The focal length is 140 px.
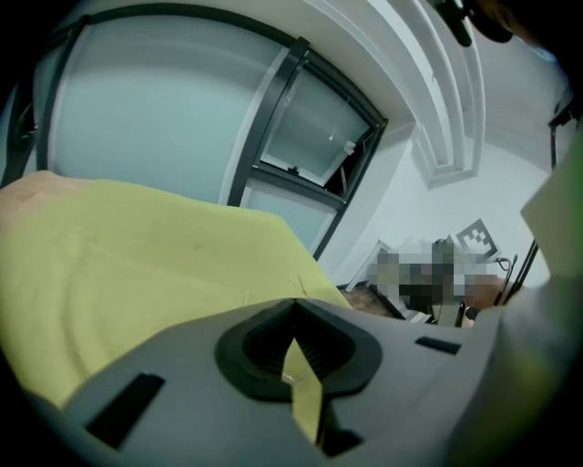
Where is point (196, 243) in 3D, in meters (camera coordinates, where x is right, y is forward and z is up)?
(-0.193, 0.239, -0.023)

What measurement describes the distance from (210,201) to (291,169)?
2.162 ft

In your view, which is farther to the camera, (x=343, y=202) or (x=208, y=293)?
(x=343, y=202)

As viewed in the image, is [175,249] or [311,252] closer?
[175,249]

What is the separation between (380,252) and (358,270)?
11.40 inches

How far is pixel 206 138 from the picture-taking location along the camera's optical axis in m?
0.542

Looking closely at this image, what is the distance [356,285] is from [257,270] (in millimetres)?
1533

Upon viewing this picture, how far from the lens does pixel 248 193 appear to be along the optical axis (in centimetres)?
79.3

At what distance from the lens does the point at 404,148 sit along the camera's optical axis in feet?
2.462

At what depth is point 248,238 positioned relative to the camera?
0.344m

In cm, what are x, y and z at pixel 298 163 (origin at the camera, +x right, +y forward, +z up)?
(3.5, 104.7, 55.5)

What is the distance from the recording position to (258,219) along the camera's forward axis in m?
0.475

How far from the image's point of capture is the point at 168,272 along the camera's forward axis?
6.22 inches

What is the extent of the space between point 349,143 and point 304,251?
1.092 metres

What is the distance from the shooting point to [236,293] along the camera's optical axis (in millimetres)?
192

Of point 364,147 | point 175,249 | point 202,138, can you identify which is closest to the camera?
point 175,249

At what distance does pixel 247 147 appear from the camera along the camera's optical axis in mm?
606
